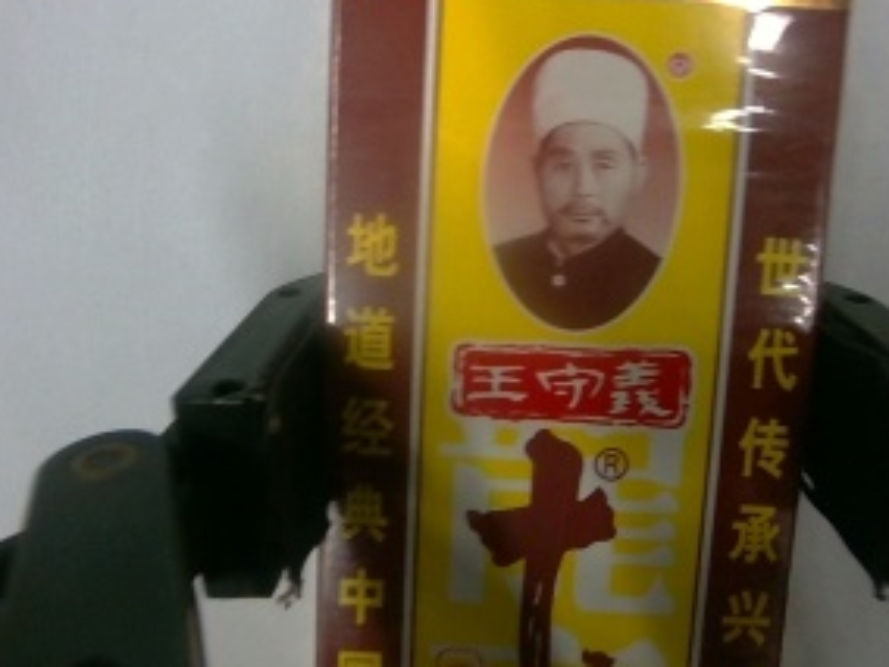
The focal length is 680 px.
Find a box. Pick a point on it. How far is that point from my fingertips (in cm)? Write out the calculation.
Where the fingertips would meet: pixel (547, 330), depth ≈ 11.2 cm
Box: pixel (590, 89), depth ≈ 7.6 cm
Ahead = object depth − fingertip depth = 7.6 − 11.2 = -3.6 cm
Right of the fingertips ≈ 0.2 cm
Down from the fingertips ≈ -2.9 cm
Distance = √(ahead² + right² + down²) = √((-3.6)² + 0.2² + (-2.9)²) = 4.6 cm
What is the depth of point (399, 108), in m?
0.076
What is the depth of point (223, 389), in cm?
6.2
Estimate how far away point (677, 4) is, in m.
0.074
